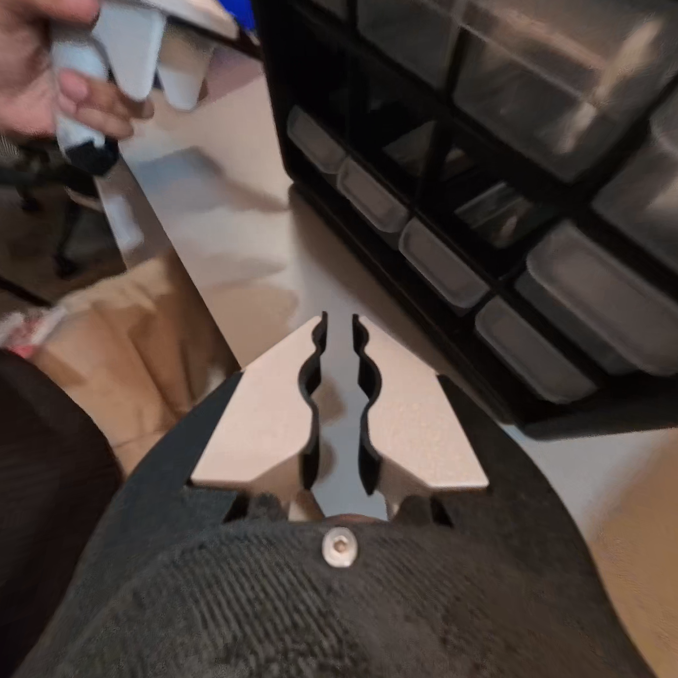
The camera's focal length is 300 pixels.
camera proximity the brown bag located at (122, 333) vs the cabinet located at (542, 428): the cabinet
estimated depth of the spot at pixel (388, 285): 20.4 cm
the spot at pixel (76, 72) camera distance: 18.8 cm
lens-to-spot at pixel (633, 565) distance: 14.3 cm
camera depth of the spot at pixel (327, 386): 18.6 cm
